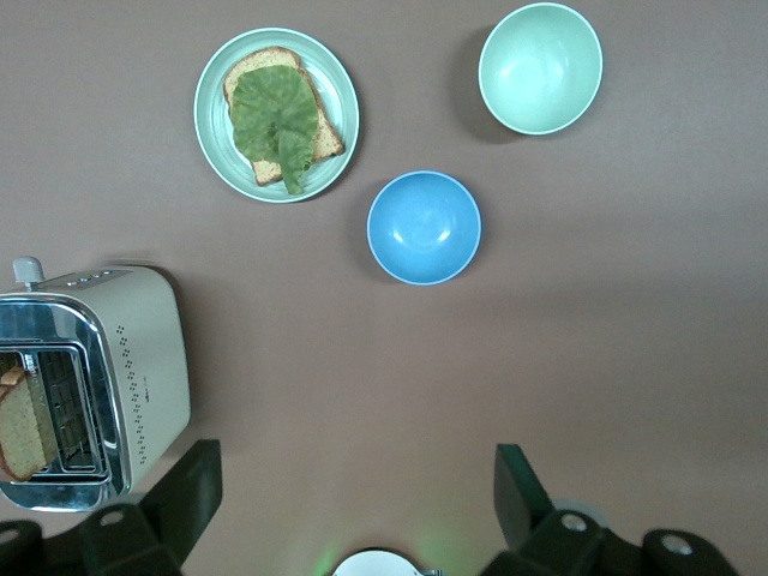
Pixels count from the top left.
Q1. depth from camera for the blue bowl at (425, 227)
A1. Approximately 59.0 centimeters.

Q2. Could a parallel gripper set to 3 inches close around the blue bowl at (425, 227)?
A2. no

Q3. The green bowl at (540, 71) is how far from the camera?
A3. The green bowl at (540, 71) sits about 54.6 centimeters away.

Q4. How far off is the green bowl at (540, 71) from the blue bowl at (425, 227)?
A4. approx 22.7 centimeters

